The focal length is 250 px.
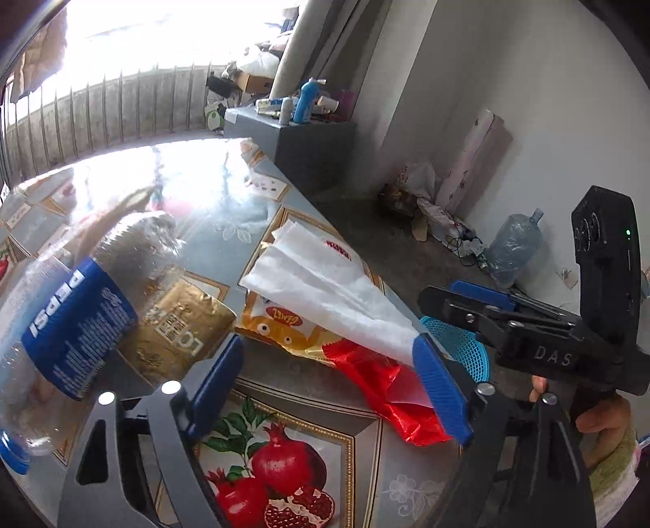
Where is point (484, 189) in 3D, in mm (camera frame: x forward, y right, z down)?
(1272, 1000, -534)

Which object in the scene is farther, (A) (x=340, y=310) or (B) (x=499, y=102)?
(B) (x=499, y=102)

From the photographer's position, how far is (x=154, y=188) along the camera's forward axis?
0.254 meters

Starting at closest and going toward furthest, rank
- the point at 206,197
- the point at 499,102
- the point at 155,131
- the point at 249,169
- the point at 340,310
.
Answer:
the point at 340,310 < the point at 206,197 < the point at 249,169 < the point at 499,102 < the point at 155,131

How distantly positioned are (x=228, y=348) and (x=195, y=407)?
1.31 inches

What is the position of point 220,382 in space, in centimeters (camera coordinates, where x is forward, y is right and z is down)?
(8.2, -3.9, 4.1)

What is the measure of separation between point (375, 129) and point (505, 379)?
4.320ft

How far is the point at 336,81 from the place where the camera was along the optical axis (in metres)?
1.084

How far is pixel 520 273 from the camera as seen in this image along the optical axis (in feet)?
3.716

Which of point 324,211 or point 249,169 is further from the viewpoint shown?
point 324,211

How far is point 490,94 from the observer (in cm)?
97.6

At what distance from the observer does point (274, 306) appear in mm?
172

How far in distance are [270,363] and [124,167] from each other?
14.99 inches

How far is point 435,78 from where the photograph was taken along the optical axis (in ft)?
3.055

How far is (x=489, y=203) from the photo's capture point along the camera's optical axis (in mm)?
1279

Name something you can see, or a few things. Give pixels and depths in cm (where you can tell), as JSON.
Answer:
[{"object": "gold packet", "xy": [179, 329], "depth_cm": 12.8}, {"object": "water jug", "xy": [511, 248]}, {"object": "blue mesh trash basket", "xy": [459, 345]}, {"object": "red wrapper", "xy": [386, 384], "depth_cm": 14.2}, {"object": "clear Pepsi bottle", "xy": [69, 320]}, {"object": "yellow wrapper", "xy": [284, 329], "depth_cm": 16.6}]

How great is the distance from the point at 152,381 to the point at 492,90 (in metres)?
1.836

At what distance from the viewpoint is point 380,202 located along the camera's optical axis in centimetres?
123.9
